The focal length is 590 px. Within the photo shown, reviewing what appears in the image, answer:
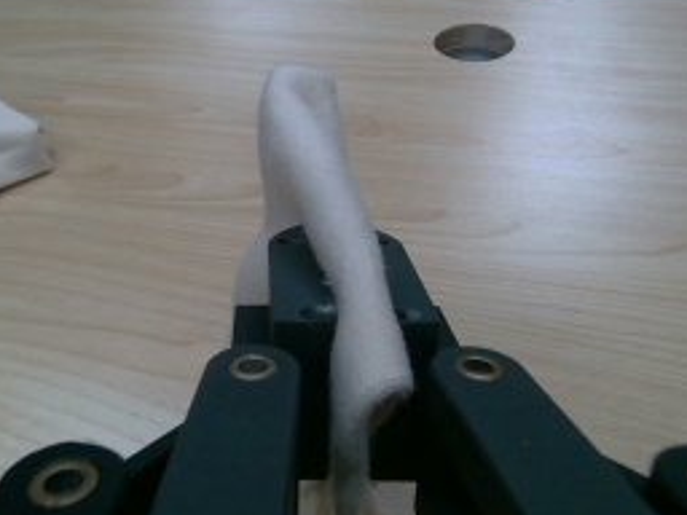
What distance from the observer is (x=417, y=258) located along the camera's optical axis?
255mm

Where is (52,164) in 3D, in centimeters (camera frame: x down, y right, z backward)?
(-5.1, -16.2, -30.8)

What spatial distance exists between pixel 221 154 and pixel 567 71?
206 mm

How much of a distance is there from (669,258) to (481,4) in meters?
0.244

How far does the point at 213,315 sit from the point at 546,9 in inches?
12.48

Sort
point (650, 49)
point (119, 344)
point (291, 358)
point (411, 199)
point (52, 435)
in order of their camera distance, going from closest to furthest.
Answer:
1. point (291, 358)
2. point (52, 435)
3. point (119, 344)
4. point (411, 199)
5. point (650, 49)

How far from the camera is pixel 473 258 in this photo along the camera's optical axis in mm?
254

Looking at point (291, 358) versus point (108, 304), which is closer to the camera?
point (291, 358)

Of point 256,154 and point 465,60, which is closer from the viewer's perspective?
point 256,154

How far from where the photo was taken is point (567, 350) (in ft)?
0.731

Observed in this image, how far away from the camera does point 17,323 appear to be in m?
0.238

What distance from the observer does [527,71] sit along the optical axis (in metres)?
0.352

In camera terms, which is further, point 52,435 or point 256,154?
point 256,154

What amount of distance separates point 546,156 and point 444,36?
0.443 ft

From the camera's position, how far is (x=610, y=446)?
0.198 metres

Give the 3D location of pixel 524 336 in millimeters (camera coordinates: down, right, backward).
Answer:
(30, 67, -227)

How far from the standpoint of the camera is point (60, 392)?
0.706 ft

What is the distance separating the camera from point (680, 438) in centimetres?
20.0

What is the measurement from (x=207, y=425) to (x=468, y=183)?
0.799 feet

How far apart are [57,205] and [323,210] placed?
0.796 ft

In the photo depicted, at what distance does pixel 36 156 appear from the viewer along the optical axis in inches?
11.79

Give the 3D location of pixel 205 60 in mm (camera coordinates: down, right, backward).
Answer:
(-133, -93, -383)

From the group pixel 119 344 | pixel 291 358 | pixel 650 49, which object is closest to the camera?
pixel 291 358
